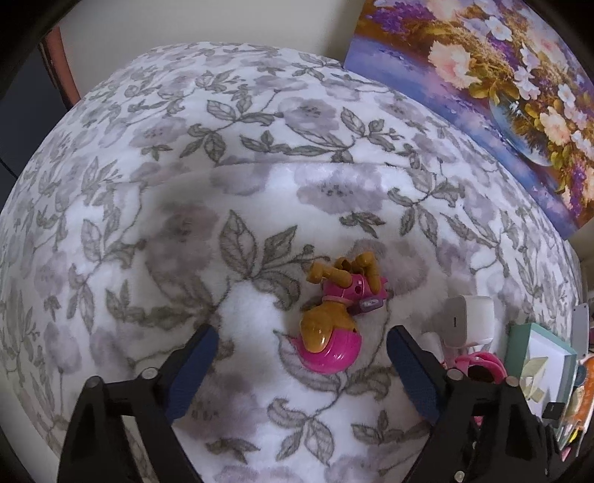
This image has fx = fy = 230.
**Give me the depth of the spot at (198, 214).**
Roughly 158 mm from the viewpoint.

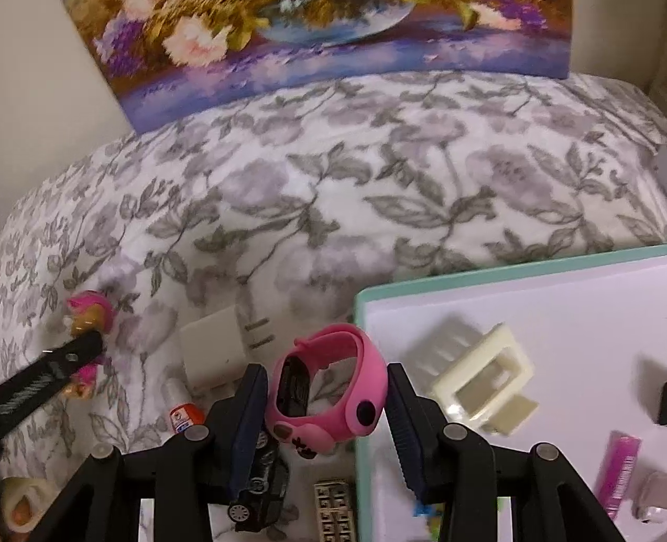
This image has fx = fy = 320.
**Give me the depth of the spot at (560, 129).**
Roughly 234 mm from the viewpoint.

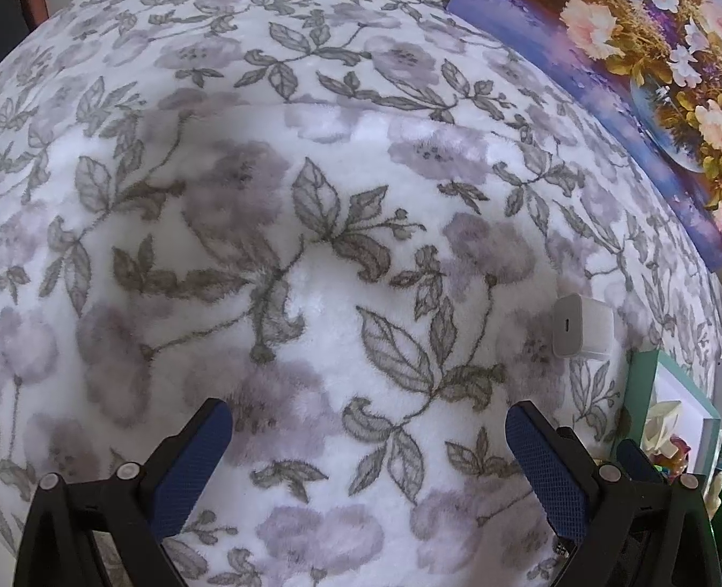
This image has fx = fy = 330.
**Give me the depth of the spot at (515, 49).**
Roughly 281 mm from the viewpoint.

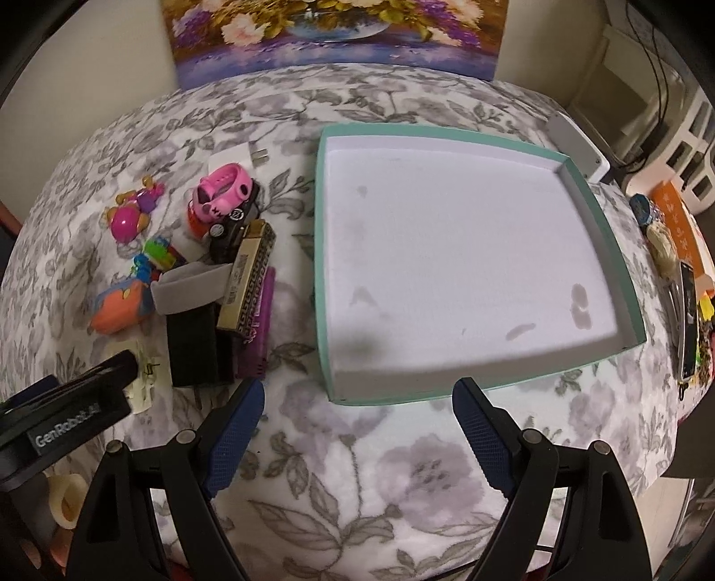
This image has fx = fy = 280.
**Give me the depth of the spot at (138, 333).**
Roughly 176 mm from the viewpoint.

